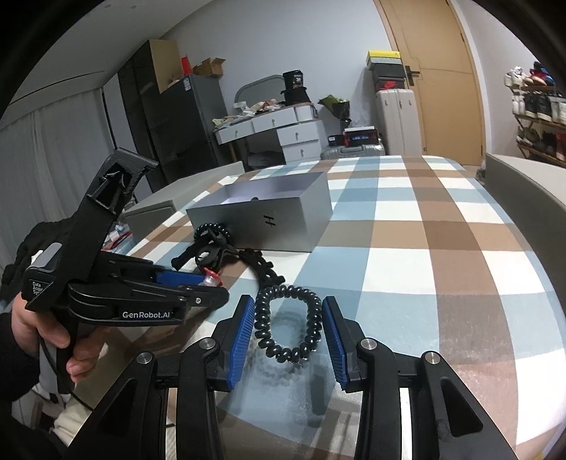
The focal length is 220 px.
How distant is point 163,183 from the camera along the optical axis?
7.914 ft

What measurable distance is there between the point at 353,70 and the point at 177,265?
2.211 metres

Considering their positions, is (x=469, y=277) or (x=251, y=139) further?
(x=251, y=139)

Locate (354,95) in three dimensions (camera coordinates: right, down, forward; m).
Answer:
(0.621, -1.422, 1.645)

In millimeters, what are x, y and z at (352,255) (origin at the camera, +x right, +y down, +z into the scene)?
(64, 10, 216)

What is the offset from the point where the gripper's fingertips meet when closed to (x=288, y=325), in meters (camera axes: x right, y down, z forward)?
(-0.002, 0.025, 0.031)

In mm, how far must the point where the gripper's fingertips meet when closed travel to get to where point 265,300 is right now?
16

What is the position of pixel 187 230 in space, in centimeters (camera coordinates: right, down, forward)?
(-20.3, -3.0, 40.3)

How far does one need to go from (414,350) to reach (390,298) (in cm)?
5.1

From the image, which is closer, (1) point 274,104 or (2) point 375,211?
(2) point 375,211

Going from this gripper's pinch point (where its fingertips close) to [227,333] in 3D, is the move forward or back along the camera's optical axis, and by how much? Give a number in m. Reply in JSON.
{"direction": "back", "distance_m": 0.046}

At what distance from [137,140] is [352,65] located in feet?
8.820

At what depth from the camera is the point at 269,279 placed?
19.6 centimetres

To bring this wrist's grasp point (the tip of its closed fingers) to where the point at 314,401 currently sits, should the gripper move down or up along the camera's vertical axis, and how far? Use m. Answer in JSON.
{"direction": "down", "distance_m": 0.055}

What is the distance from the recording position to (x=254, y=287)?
0.209 metres

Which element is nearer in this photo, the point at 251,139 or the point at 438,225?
the point at 438,225

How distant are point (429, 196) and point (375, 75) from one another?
5.659ft

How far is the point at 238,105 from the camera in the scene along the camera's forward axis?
1695 millimetres

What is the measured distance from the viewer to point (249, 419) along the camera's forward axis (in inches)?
3.88

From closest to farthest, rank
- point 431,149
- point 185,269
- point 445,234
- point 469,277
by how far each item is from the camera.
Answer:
1. point 469,277
2. point 445,234
3. point 185,269
4. point 431,149

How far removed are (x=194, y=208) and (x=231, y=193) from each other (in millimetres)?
95

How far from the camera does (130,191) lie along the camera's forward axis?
0.328ft

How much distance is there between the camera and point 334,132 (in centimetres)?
187.1

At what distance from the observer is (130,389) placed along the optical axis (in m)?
0.047

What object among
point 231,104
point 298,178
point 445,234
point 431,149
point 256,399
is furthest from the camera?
point 231,104

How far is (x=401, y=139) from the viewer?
1.349m

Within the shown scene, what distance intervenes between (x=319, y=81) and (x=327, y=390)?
228.6cm
